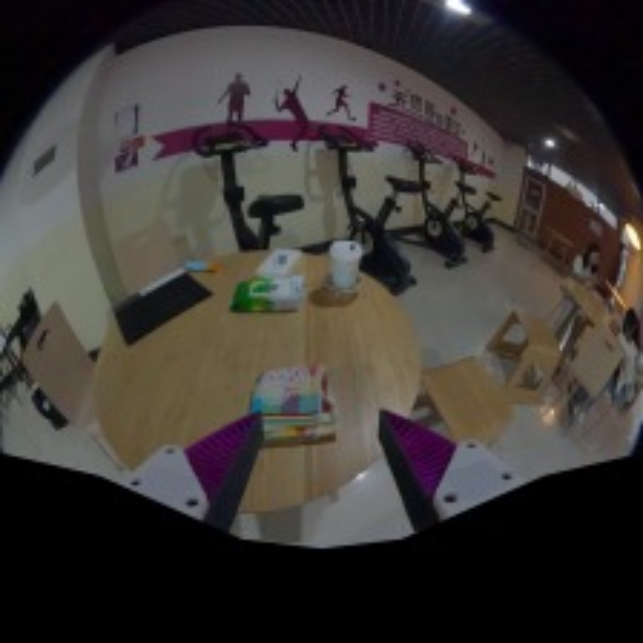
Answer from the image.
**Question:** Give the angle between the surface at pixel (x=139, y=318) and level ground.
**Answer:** ~4°.

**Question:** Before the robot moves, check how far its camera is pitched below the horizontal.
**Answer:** ~40°.

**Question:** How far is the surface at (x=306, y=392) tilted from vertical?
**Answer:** ~77°.

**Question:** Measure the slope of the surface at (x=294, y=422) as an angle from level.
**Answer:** ~54°.

